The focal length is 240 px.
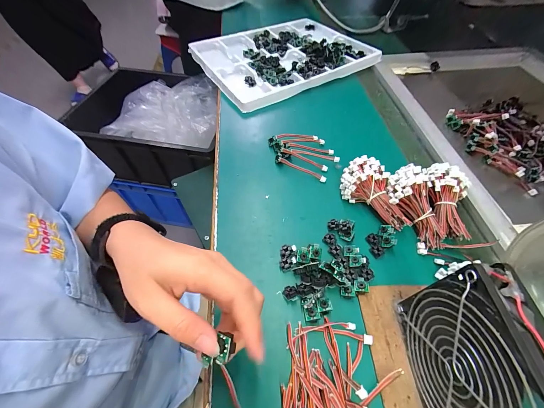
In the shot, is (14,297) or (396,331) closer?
(14,297)

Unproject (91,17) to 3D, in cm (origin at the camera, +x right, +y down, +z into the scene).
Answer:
(-118.6, -122.5, 160.9)

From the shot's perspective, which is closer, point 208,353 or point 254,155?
point 208,353

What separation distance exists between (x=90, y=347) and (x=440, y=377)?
287 mm

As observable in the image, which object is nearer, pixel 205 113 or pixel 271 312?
pixel 271 312

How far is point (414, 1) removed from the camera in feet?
2.354

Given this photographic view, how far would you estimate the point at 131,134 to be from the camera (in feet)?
2.792

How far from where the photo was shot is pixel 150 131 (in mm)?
828

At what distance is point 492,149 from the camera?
398mm

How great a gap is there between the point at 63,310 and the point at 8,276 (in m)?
0.043

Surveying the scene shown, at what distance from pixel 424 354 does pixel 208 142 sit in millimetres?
686

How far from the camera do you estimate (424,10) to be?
74.5cm

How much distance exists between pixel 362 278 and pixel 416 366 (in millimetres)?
88

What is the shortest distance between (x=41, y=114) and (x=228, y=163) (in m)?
0.214

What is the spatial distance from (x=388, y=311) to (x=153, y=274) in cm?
23.5

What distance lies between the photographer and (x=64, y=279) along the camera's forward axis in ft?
0.646

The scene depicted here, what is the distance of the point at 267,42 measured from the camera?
24.04 inches

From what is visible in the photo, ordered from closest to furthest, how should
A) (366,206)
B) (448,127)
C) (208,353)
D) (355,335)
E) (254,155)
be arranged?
(208,353)
(355,335)
(366,206)
(254,155)
(448,127)

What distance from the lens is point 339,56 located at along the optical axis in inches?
21.54

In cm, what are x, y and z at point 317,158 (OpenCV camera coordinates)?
(7.1, -7.0, 37.9)

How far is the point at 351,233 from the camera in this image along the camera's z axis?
0.304 m

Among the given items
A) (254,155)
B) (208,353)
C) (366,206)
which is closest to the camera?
(208,353)

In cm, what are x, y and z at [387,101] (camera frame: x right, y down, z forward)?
(23.5, -20.8, 49.6)
